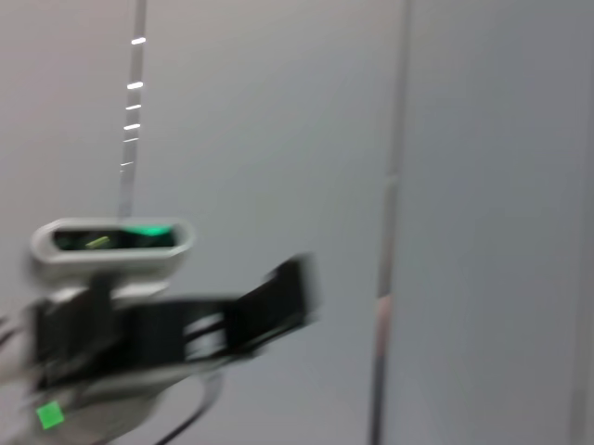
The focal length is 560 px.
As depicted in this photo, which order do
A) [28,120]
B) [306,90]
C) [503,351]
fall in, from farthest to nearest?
[306,90], [28,120], [503,351]

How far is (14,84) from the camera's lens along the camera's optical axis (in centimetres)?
74.6

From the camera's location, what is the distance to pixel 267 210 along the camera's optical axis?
2.813ft

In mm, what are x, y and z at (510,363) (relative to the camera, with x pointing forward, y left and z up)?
(610, -223, -151)

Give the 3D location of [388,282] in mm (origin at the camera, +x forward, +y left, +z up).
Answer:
(872, -132, -91)

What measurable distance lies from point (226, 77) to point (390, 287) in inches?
15.84

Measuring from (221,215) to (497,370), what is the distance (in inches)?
17.05

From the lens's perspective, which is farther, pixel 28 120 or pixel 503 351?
pixel 28 120

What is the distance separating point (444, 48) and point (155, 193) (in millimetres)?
449

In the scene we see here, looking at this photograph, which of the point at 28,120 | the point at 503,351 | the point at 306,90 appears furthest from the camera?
the point at 306,90

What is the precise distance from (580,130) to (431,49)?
0.316m

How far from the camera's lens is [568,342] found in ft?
1.765

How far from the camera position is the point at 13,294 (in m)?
0.744

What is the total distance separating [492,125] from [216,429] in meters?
0.573

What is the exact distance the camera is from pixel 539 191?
1.923 feet

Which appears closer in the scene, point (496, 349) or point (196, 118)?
point (496, 349)

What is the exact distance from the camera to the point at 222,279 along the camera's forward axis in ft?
2.751

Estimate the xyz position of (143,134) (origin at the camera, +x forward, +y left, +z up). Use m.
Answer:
(0.801, 0.227, 0.127)

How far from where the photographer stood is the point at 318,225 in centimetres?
88.2

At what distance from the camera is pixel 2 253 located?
0.740 meters

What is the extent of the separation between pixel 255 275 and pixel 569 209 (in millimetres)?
459

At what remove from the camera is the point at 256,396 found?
855mm

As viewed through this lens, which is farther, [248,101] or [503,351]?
[248,101]
